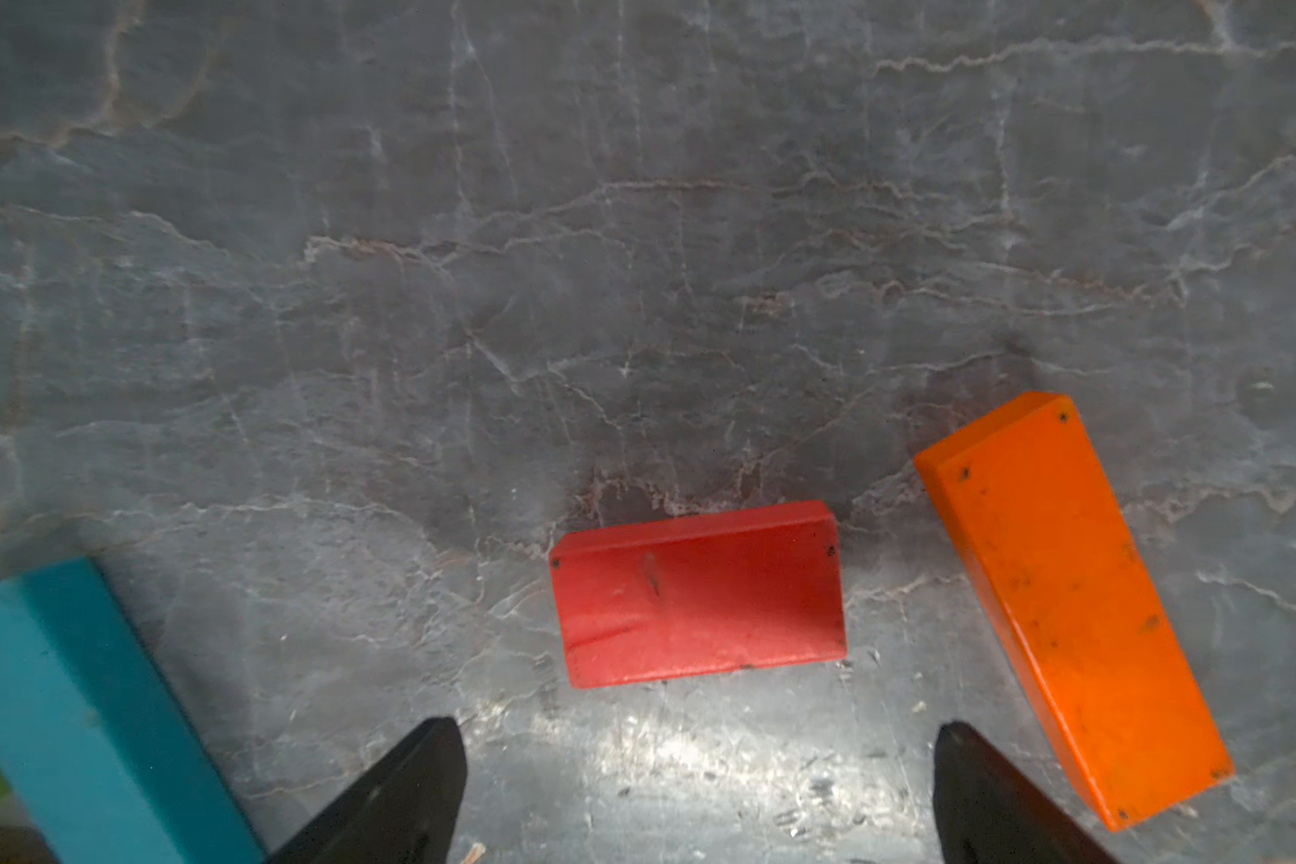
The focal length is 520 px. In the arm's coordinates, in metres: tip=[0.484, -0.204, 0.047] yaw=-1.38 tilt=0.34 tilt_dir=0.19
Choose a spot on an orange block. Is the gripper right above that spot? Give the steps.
Orange block: at (1070, 611)
Where the gripper would land: (690, 690)
Gap right in the image ≈ 0.080 m
Gap up in the image ≈ 0.018 m
Image right, in the arm's axes = (cos(yaw), sin(yaw)) = (cos(-1.38), sin(-1.38)) = (0.190, -0.982)
Image up, in the arm's axes = (-sin(yaw), cos(yaw)) = (0.982, 0.190)
Move = gap right × image right + gap up × image up = 0.080 × (0.190, -0.982) + 0.018 × (0.982, 0.190) = (0.033, -0.075) m
Goal = tip + move = (0.484, -0.204) + (0.033, -0.075) = (0.517, -0.279) m
Length of the move = √(0.033² + (-0.075)²) = 0.082 m
Lined up (within 0.02 m)? 0.082 ≥ 0.02, so no
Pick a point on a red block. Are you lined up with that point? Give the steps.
Red block: at (696, 593)
Where the gripper would land: (690, 690)
Gap right in the image ≈ 0.002 m
Gap up in the image ≈ 0.021 m
Image right, in the arm's axes = (cos(yaw), sin(yaw)) = (cos(-1.38), sin(-1.38)) = (0.190, -0.982)
Image up, in the arm's axes = (-sin(yaw), cos(yaw)) = (0.982, 0.190)
Move = gap right × image right + gap up × image up = 0.002 × (0.190, -0.982) + 0.021 × (0.982, 0.190) = (0.021, 0.002) m
Goal = tip + move = (0.484, -0.204) + (0.021, 0.002) = (0.505, -0.202) m
Length of the move = √(0.021² + 0.002²) = 0.021 m
Lined up (within 0.02 m)? 0.021 ≥ 0.02, so no
